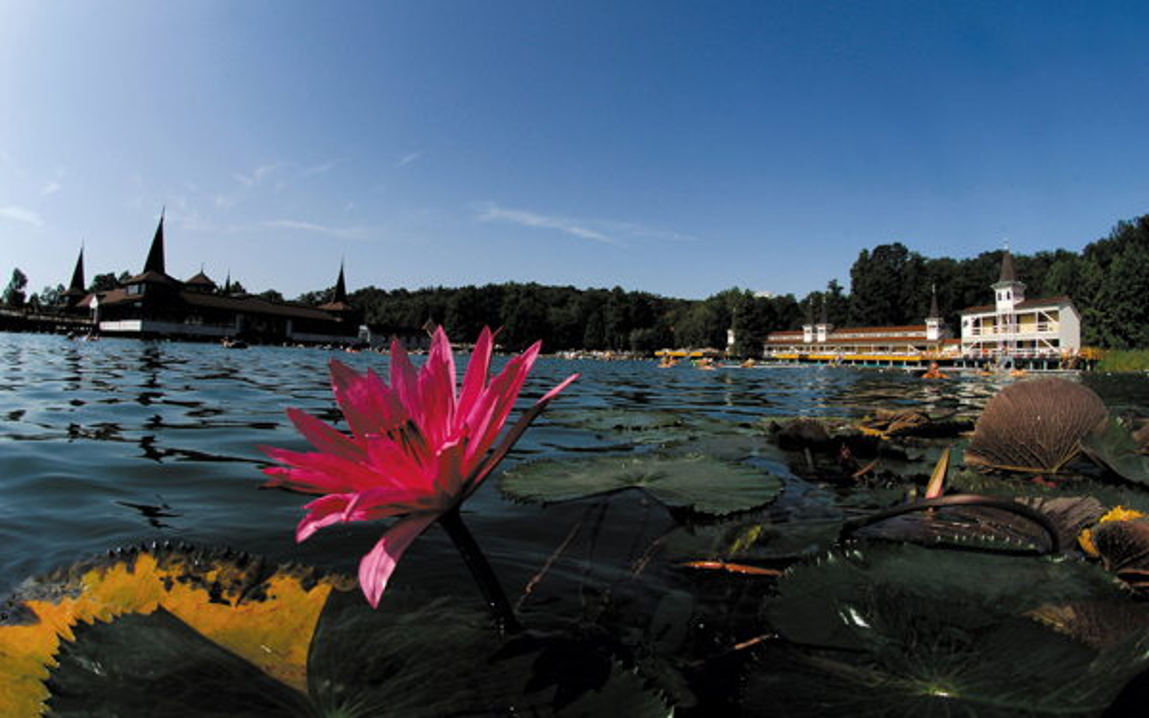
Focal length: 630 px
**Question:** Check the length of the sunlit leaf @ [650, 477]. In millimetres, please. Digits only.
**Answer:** 282

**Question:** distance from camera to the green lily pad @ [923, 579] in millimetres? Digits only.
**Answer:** 526

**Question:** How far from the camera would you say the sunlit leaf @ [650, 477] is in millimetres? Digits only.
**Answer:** 636

